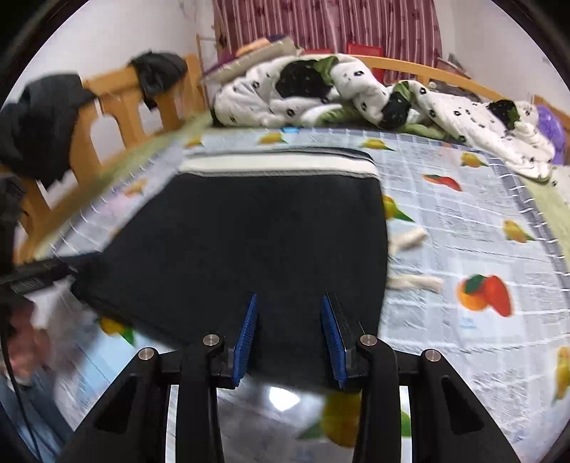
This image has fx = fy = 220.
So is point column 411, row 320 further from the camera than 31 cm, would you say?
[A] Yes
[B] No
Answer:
[B]
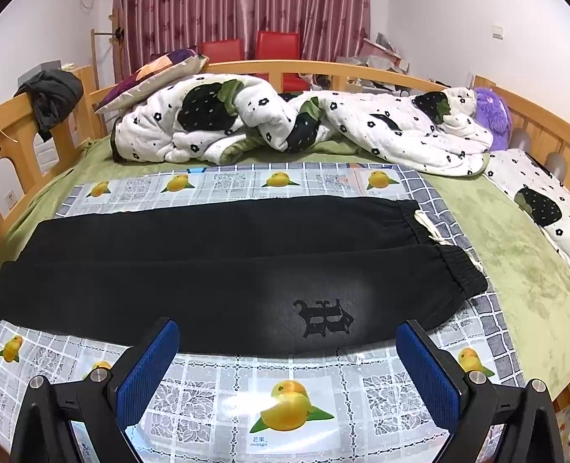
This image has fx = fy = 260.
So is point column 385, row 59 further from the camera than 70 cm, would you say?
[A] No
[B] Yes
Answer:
[B]
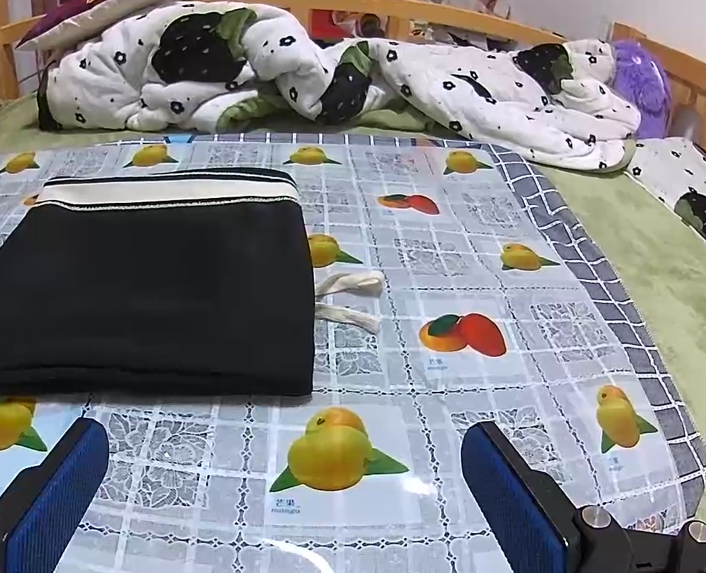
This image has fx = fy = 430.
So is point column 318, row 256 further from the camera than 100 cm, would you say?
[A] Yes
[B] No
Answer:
[B]
